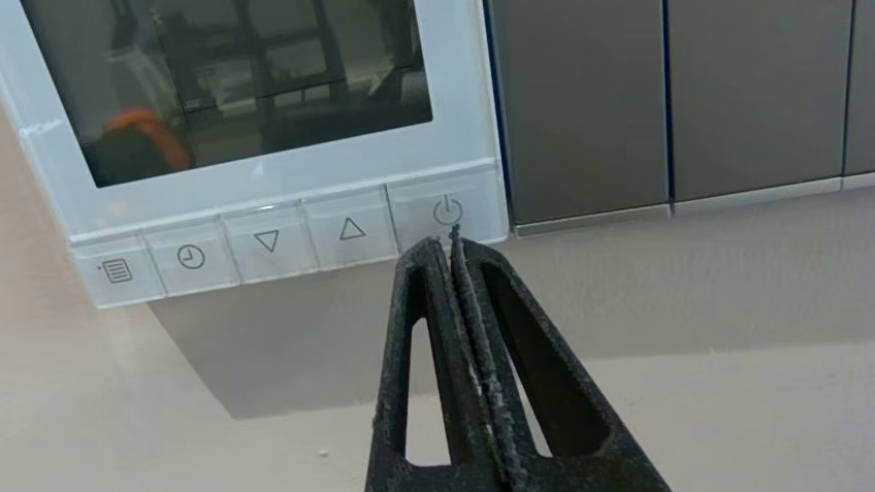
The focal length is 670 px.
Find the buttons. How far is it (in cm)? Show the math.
Position in the image: (291, 239)
Opposite edges: (232, 250), (309, 236)
Span in pixels = √((309 - 232)² + (250 - 236)²) = 78 px
Actual span ≈ 1.5 cm
Distance from the camera = focal length · actual span / span in pixels = 670 · 1.5 / 78 = 12.9 cm
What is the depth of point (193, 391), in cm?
16.3
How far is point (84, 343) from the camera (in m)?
0.158
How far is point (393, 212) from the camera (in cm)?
12.0
